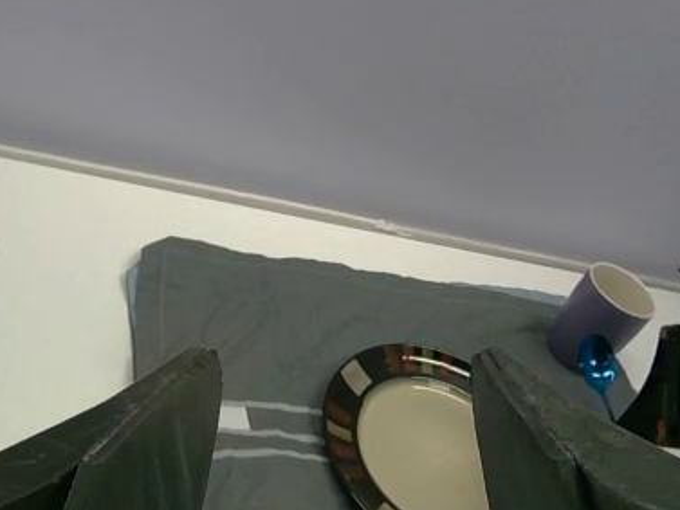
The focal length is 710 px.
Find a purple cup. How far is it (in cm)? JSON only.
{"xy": [610, 303], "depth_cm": 72.5}
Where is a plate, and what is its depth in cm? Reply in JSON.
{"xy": [397, 402], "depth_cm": 62.2}
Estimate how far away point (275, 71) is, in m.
0.712
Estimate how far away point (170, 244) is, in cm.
66.1
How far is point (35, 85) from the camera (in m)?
0.672
